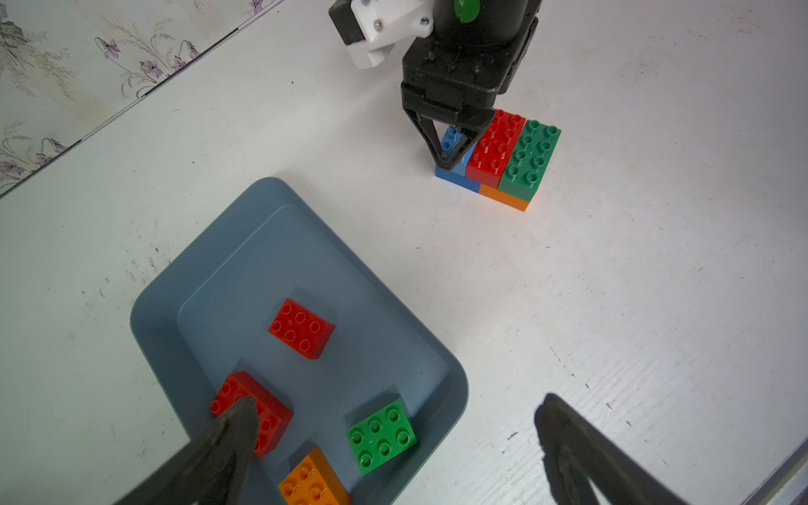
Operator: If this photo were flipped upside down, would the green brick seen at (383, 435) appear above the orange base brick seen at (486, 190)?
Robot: Yes.
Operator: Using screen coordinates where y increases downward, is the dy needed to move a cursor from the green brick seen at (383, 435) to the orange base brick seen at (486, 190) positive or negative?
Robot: Negative.
